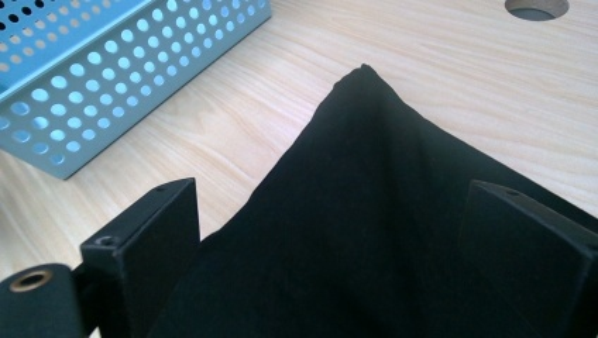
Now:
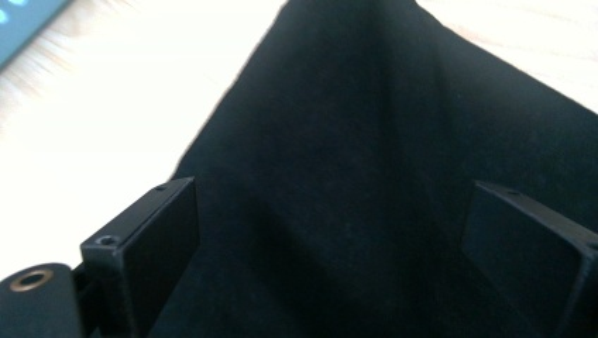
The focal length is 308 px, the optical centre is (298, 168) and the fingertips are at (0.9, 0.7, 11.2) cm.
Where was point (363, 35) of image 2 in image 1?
[372, 121]
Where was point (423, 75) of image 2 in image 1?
[410, 145]
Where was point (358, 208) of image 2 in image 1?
[371, 220]
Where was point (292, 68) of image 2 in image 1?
[329, 138]
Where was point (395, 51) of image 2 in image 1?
[392, 131]
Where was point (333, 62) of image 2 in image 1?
[355, 135]
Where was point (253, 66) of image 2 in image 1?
[303, 136]
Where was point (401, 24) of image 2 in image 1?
[397, 115]
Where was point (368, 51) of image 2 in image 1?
[376, 129]
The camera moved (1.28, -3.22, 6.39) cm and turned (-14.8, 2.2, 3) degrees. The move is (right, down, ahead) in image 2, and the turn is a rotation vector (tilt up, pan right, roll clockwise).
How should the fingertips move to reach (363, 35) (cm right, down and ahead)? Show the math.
Same point in image 1: (372, 121)
Lens distortion: small
Corrected for the turn = (372, 121) rotated by (14.8, -2.2, -3) degrees = (360, 31)
Parallax in y = 31 - 35 = -4 px, too small to triangulate
Depth by eye ≈ 12.7 cm
Right of the camera = (x - centre x) * depth / focal length = (363 - 298) * 12.7 / 308 = 2.7 cm
Down from the camera = (y - centre y) * depth / focal length = (35 - 168) * 12.7 / 308 = -5.5 cm
From the fingertips = (right, down, depth) - fingertips = (2.7, -5.5, 12.7) - (0.9, 0.7, 11.2) = (1.8, -6.2, 1.5) cm
Is that point where the fingertips would close? no
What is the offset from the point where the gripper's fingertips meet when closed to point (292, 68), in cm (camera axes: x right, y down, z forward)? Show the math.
Same point in image 1: (329, 138)
Lens distortion: small
Corrected for the turn = (329, 138) rotated by (14.8, -2.2, -3) degrees = (315, 53)
Parallax in x = 315 - 292 = 23 px
Pixels from centre = 315 - 298 = 17 px
Depth = (focal length * move right - pixels from centre * move ahead) / parallax = (308 * 1.28 - 17 * 6.39) / 23 = (394.24 - 108.63) / 23 = 285.61 / 23 = 12.4 cm
Right of the camera = (x - centre x) * depth / focal length = (292 - 298) * 12.4 / 308 = -0.2 cm
Down from the camera = (y - centre y) * depth / focal length = (68 - 168) * 12.4 / 308 = -4.0 cm
From the fingertips = (right, down, depth) - fingertips = (-0.2, -4.0, 12.4) - (0.9, 0.7, 11.2) = (-1.1, -4.7, 1.2) cm
Is that point where the fingertips would close? no
